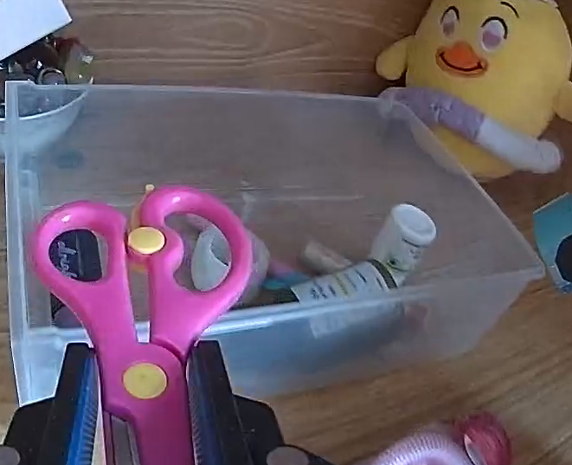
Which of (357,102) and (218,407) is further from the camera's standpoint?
(357,102)

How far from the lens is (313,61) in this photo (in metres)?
0.47

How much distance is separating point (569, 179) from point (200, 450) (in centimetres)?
48.2

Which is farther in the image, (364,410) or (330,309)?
(364,410)

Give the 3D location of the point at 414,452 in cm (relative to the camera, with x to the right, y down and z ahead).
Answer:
(5.8, 8.9, 20.4)

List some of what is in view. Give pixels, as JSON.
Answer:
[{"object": "clear plastic bin", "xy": [475, 211]}]

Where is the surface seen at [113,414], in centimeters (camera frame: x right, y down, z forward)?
(-3.3, 3.7, 9.9)

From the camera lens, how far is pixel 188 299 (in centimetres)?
12.6

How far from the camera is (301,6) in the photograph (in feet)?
1.39

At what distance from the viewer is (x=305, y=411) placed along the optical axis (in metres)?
0.25

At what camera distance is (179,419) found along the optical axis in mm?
102

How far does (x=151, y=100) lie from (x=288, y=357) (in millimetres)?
159

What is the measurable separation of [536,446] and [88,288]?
0.900 ft

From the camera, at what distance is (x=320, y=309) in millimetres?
194

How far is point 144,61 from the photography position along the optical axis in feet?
1.27

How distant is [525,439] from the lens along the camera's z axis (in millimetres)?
273

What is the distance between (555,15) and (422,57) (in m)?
0.13

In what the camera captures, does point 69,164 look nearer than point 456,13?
Yes
